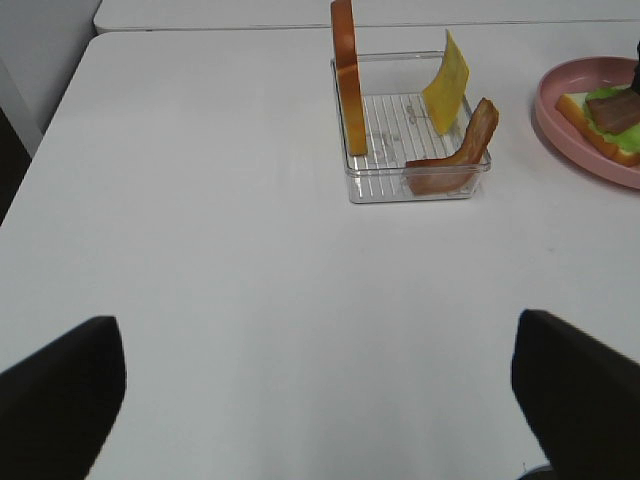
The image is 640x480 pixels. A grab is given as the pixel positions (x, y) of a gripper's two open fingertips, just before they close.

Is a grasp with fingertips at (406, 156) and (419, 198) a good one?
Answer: Yes

